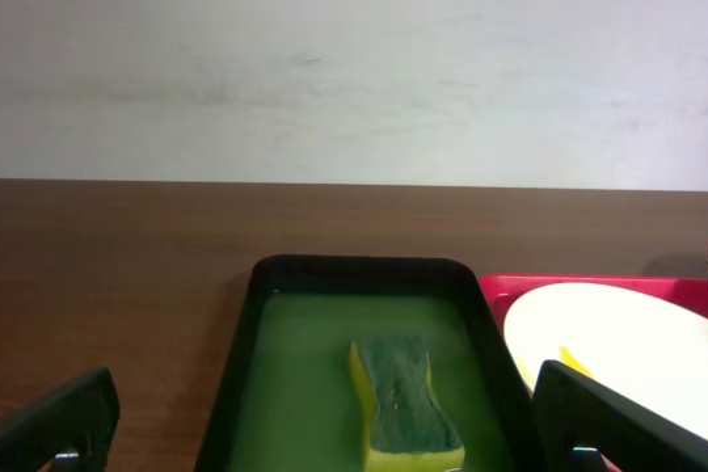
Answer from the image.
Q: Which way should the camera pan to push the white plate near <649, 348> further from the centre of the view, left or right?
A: Left
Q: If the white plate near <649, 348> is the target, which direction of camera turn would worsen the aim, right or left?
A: Left
